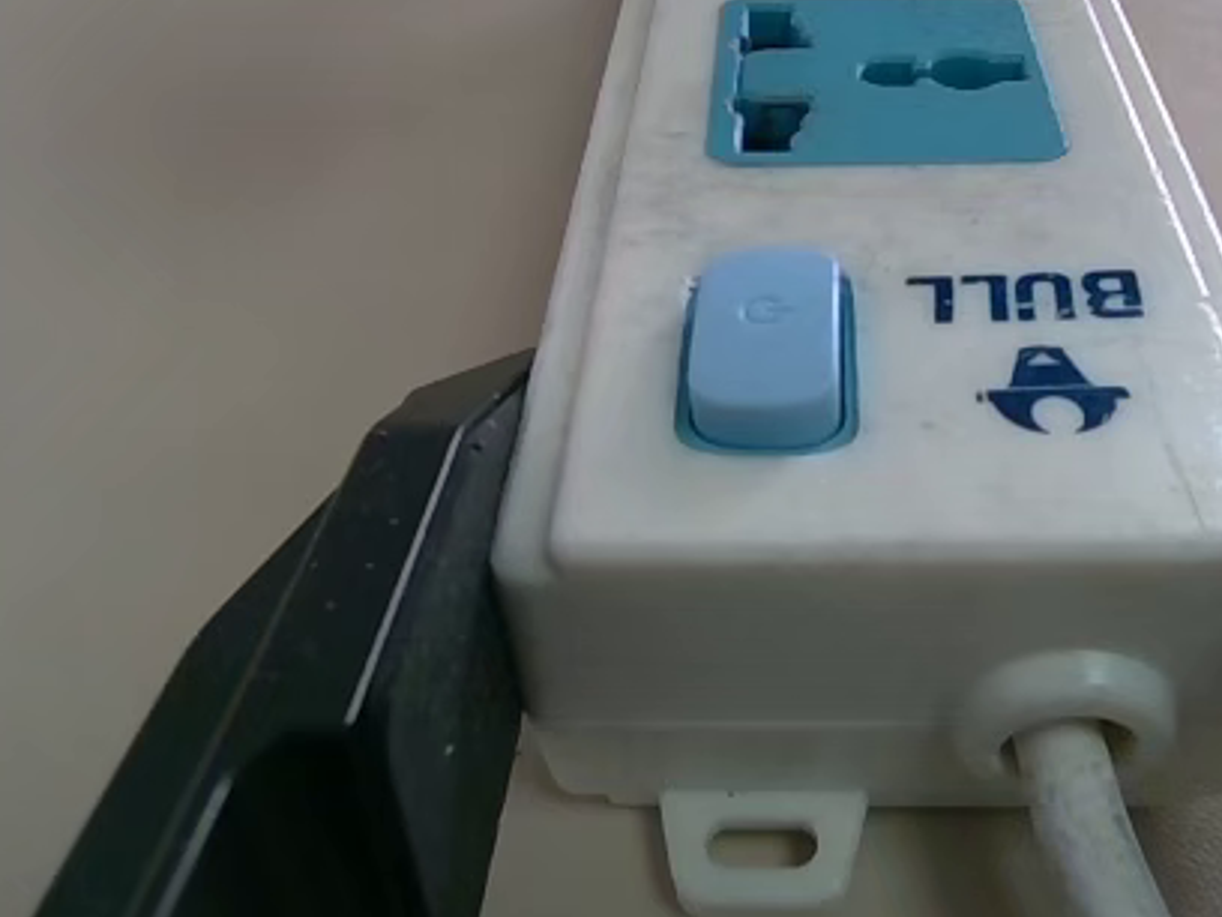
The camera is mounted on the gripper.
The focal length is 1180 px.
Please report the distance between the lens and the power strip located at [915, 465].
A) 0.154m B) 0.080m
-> B) 0.080m
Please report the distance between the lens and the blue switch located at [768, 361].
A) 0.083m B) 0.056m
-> A) 0.083m
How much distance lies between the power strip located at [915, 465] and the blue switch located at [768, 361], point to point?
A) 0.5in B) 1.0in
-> A) 0.5in
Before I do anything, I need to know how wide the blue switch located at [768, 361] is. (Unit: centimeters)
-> 1.1cm.
